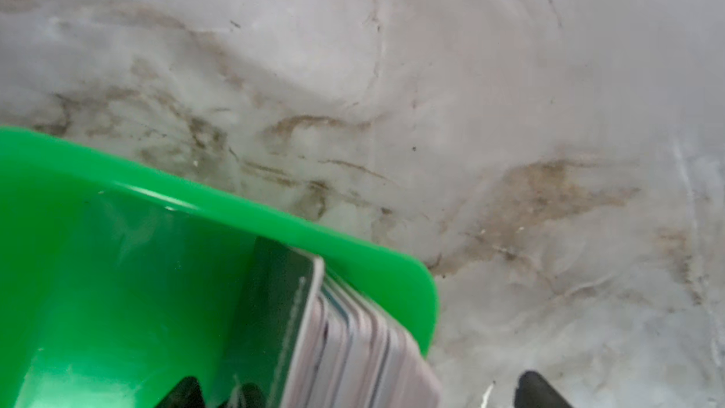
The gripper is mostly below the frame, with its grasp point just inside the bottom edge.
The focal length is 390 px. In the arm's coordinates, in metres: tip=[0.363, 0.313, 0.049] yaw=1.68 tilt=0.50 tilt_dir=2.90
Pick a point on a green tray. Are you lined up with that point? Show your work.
Green tray: pixel (70, 270)
Spot straight below the gripper: (357, 395)
Error right in the picture ≈ -0.074 m
Error up in the picture ≈ 0.025 m
Picture right, in the arm's axes = (cos(yaw), sin(yaw)) = (cos(1.68), sin(1.68)) = (-0.109, 0.994)
Picture up, in the arm's axes = (-sin(yaw), cos(yaw)) = (-0.994, -0.109)
Move = error right × picture right + error up × picture up = -0.074 × (-0.109, 0.994) + 0.025 × (-0.994, -0.109) = (-0.017, -0.076) m
Goal = tip + move = (0.363, 0.313) + (-0.017, -0.076) = (0.346, 0.237) m
Distance to move = √((-0.017)² + (-0.076)²) = 0.078 m
Lined up (within 0.02 m)? 0.078 ≥ 0.02, so no
